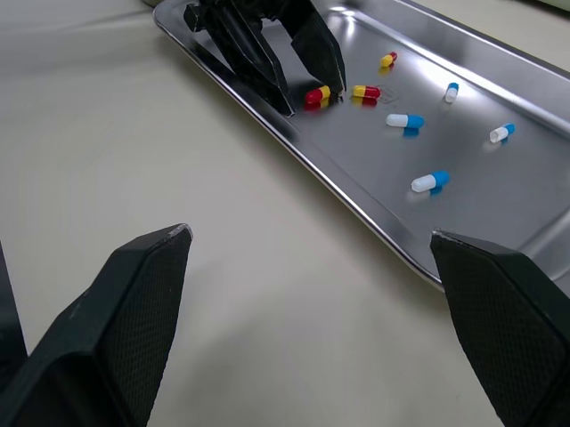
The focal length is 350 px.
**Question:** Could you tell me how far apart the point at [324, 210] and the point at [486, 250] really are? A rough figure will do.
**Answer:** About 4 in.

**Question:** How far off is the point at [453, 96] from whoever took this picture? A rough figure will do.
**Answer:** About 9 in.

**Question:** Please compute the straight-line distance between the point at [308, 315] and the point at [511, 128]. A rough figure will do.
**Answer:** About 7 in.

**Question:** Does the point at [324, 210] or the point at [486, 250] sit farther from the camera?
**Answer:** The point at [324, 210].

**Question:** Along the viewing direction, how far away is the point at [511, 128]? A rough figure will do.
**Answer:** About 9 in.

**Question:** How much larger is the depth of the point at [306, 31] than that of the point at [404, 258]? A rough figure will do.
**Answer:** About 4 in.

